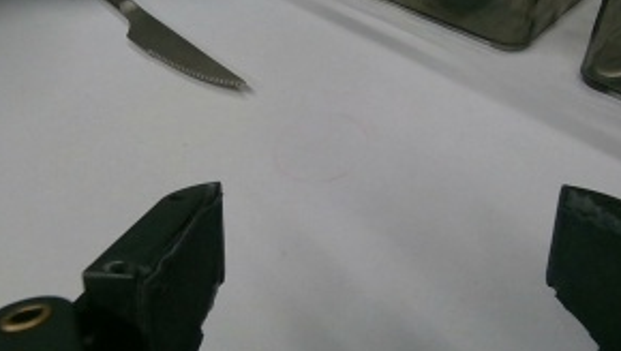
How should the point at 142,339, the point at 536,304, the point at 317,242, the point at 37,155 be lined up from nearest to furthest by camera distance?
the point at 142,339
the point at 536,304
the point at 317,242
the point at 37,155

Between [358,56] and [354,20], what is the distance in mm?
34

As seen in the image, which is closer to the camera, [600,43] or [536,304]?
[536,304]

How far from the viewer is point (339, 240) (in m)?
0.16

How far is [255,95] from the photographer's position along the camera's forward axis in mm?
222

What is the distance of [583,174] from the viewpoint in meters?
0.16

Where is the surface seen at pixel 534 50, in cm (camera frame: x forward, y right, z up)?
(20.8, 10.4, 5.8)

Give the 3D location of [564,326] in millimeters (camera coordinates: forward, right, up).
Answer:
(127, 72, -43)

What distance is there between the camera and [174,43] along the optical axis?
0.26m

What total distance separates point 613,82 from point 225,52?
18.4cm

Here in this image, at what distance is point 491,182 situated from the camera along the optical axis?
0.16 metres

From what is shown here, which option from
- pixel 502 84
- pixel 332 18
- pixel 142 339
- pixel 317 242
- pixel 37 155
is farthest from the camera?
pixel 332 18

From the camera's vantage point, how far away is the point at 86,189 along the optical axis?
0.20m

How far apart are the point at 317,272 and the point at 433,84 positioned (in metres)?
0.10

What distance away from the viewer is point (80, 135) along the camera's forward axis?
0.23 metres

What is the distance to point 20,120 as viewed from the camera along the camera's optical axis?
0.24m

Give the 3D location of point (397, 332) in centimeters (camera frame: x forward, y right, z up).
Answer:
(13.5, 2.6, -4.6)

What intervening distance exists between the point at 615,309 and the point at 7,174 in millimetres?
234

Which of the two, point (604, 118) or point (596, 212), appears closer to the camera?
point (596, 212)

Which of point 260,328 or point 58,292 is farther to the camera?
point 58,292

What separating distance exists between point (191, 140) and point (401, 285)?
11.5cm

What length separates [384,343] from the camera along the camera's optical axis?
0.439 feet

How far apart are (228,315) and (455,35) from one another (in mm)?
169
